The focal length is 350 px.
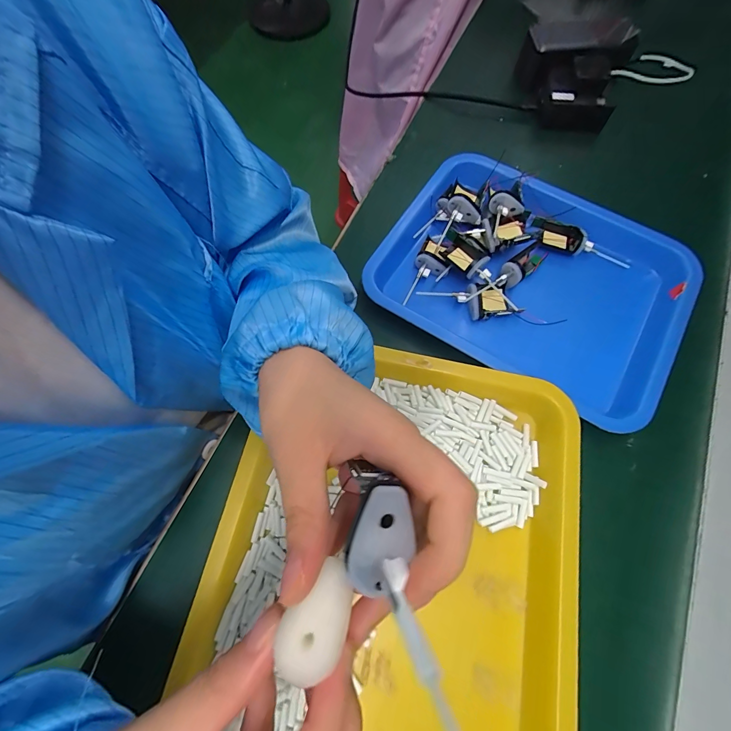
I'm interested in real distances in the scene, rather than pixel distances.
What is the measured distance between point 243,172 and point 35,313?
0.154 metres

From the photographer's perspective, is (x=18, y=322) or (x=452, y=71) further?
(x=452, y=71)

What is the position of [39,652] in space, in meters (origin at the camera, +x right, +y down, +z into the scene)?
(-0.197, 0.173, 0.212)

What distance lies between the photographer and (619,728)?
0.256 meters

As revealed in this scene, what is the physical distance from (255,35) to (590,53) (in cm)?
243.5

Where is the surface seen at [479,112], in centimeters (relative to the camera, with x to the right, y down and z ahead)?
(15.0, -33.3, 46.0)

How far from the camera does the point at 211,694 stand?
114 millimetres

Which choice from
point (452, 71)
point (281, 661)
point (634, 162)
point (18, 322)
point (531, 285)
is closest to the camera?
point (281, 661)

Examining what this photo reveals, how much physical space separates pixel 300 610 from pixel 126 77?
0.242 m

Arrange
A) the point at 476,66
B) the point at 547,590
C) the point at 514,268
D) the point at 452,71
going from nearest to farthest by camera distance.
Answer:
the point at 547,590, the point at 514,268, the point at 476,66, the point at 452,71

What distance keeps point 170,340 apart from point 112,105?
0.115 m

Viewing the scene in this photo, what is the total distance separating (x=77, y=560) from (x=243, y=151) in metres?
0.274

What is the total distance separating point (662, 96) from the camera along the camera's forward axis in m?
0.430

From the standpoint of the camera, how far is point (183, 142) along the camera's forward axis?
194mm

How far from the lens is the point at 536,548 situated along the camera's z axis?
27.9cm

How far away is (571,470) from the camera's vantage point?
28.6 centimetres

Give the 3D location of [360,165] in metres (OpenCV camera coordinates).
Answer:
(-0.016, -0.602, 1.052)

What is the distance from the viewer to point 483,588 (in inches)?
10.66

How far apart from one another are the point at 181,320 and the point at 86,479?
100 mm

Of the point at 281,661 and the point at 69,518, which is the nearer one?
the point at 281,661

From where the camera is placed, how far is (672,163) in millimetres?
468

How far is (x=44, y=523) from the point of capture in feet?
0.570
